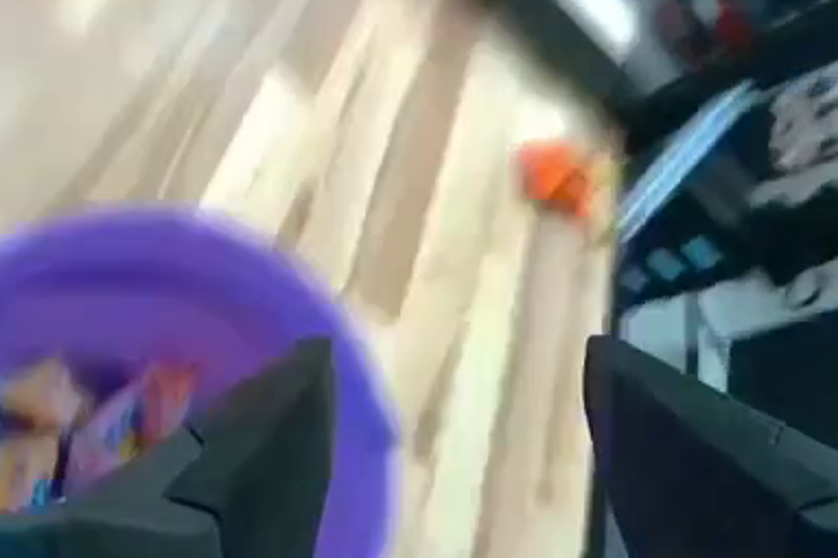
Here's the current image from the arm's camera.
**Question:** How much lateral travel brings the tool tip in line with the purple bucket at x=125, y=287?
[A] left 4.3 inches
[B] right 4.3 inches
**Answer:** A

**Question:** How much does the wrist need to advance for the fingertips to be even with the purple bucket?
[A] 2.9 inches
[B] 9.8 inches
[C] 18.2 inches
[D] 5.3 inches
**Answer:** D

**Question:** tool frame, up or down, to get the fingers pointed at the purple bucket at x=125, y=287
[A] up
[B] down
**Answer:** B

